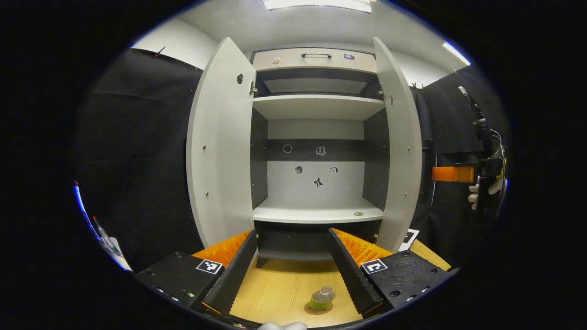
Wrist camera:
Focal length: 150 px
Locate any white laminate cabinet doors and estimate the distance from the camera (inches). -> (220, 146), 11.3 inches
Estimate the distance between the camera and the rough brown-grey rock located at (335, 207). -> I can't spot any rough brown-grey rock.
